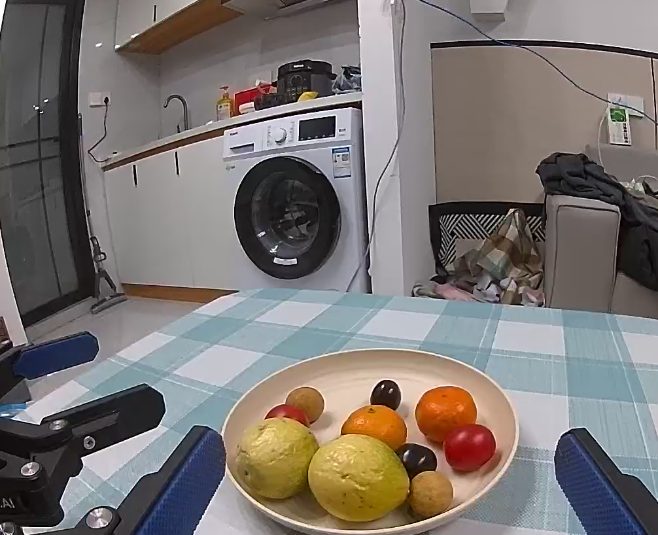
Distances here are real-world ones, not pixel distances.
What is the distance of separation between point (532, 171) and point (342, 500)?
93.92 inches

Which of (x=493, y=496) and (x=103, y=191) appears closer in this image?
(x=493, y=496)

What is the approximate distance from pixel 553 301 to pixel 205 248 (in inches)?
73.07

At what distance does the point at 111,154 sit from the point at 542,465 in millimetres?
3237

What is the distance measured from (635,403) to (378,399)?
8.76 inches

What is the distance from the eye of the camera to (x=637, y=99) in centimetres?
165.5

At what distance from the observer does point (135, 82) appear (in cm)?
274.7

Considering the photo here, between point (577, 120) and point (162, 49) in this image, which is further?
point (162, 49)

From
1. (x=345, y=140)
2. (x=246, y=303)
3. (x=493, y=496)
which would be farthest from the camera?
(x=345, y=140)

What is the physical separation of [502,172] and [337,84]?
117.1 cm

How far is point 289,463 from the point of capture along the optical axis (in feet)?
0.655

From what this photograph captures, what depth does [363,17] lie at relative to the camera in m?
1.414

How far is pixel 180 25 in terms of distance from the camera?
7.818ft

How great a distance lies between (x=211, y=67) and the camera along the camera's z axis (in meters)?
2.684

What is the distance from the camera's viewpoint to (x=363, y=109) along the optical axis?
156.7cm

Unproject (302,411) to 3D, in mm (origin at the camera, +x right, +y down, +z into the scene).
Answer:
(-21, 102, 275)

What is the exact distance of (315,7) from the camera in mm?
2222

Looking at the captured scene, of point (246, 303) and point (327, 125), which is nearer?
point (246, 303)

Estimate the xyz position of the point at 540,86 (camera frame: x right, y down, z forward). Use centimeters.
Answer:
(117.1, -111.1, 193.9)

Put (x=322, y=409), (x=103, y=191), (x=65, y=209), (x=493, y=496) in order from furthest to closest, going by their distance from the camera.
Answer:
(x=103, y=191)
(x=65, y=209)
(x=322, y=409)
(x=493, y=496)

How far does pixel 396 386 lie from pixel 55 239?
2.902 m

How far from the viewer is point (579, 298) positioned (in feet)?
4.044

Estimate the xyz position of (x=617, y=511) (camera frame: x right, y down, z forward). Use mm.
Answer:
(58, 49, 55)
